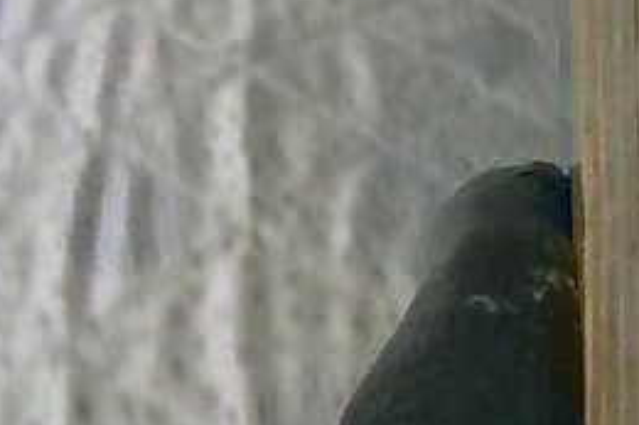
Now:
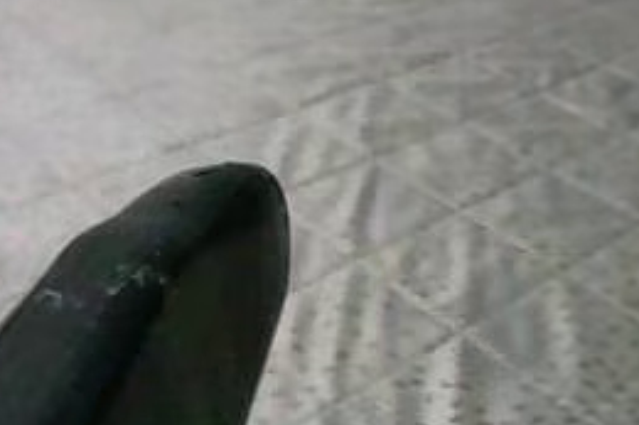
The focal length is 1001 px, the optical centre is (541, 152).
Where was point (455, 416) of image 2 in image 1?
[245, 145]
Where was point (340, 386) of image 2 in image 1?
[109, 118]
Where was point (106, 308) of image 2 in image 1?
on the gripper
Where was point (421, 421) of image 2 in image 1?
[206, 149]
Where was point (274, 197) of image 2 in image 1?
on the gripper
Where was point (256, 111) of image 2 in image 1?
out of view
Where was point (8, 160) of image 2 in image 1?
out of view
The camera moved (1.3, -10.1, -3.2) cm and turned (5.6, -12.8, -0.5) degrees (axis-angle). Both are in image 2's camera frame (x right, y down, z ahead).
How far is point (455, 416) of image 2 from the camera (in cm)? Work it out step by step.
Same point in image 1: (245, 145)
Lens distortion: small
With the camera's turn undone = (245, 145) rotated by (-5.6, 12.8, 0.5) degrees = (476, 240)
Disparity in y = 240 - 416 = -176 px
Pixels from centre = 240 - 152 = 88 px
Depth = (focal length * move down - pixels from centre * move ahead) / disparity = (1001 * (-10.1) - 88 * (-3.2)) / (-176) = (-10110.1 - (-281.6)) / (-176) = -9828.5 / (-176) = 55.8 cm
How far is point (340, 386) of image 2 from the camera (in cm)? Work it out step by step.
Same point in image 1: (109, 118)
Lens distortion: small
With the camera's turn undone = (109, 118) rotated by (-5.6, 12.8, 0.5) degrees = (354, 213)
Disparity in y = 213 - 386 = -173 px
Pixels from centre = 213 - 152 = 61 px
Depth = (focal length * move down - pixels from centre * move ahead) / disparity = (1001 * (-10.1) - 61 * (-3.2)) / (-173) = (-10110.1 - (-195.2)) / (-173) = -9914.9 / (-173) = 57.3 cm
